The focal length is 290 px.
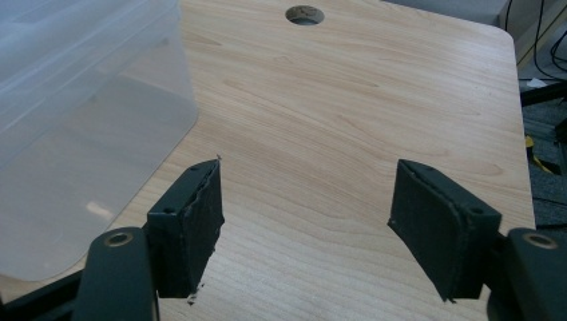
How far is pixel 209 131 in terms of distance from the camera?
0.248 m

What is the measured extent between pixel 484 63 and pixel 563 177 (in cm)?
99.4

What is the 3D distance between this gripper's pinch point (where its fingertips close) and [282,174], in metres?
0.113

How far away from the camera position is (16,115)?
0.118 metres

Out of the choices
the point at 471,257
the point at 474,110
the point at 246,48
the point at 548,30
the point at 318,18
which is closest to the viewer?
the point at 471,257

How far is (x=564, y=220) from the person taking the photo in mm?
887

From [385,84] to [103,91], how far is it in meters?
0.247

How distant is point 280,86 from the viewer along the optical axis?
0.286 meters

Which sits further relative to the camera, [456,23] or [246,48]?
[456,23]

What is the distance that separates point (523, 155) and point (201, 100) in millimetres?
287

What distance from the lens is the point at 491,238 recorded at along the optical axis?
6.7 centimetres

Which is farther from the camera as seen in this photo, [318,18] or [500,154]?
[318,18]

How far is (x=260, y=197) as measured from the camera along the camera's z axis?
8.39 inches

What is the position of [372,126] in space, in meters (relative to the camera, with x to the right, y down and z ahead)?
(0.080, -0.030, 0.259)

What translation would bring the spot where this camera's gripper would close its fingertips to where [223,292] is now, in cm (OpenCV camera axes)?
(-4.4, 7.3, 6.2)

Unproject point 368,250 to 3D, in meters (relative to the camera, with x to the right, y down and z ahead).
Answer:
(0.057, 0.060, 0.193)

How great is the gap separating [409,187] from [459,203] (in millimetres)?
21

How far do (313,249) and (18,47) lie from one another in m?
0.179

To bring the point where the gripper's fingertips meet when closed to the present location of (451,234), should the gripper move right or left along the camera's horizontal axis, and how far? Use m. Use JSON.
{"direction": "right", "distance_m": 0.033}

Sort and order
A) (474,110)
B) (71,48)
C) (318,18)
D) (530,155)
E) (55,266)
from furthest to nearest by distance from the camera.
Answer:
(530,155) → (318,18) → (474,110) → (55,266) → (71,48)

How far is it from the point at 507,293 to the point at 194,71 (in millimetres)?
296

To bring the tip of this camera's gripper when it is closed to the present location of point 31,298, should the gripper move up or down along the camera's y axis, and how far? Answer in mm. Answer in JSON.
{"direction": "down", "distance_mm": 21}

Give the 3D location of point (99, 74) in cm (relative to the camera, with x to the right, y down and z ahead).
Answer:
(-9.3, -4.3, 14.6)

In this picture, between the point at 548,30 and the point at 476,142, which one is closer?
the point at 476,142

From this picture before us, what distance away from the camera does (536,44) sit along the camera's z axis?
3.842ft

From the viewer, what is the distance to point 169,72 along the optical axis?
0.198 metres

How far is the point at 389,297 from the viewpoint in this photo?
17.7 centimetres
